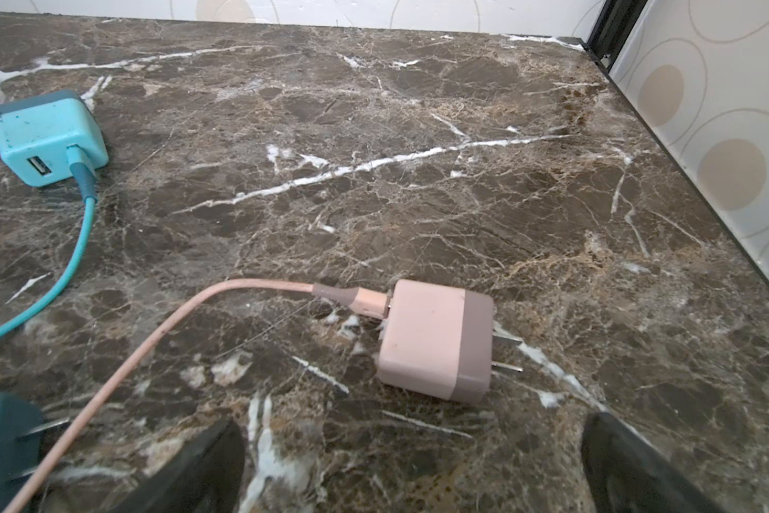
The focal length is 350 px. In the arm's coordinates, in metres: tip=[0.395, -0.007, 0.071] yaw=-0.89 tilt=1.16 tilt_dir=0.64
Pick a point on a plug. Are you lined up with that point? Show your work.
Plug: at (42, 125)
Spot straight below the gripper: (398, 470)
Error right in the picture ~ -0.202 m
Error up in the picture ~ 0.147 m
Picture right, in the arm's axes = (cos(yaw), sin(yaw)) = (cos(-0.89), sin(-0.89)) = (0.629, -0.777)
Picture up, in the arm's axes = (-sin(yaw), cos(yaw)) = (0.777, 0.629)
Move = error right * picture right + error up * picture up = -0.202 * (0.629, -0.777) + 0.147 * (0.777, 0.629) = (-0.013, 0.249) m
Target = tip + move = (0.395, -0.007) + (-0.013, 0.249) = (0.382, 0.242) m
Distance to move = sqrt((-0.013)**2 + 0.249**2) = 0.249 m
Lined up (within 0.02 m)? 0.249 >= 0.02, so no
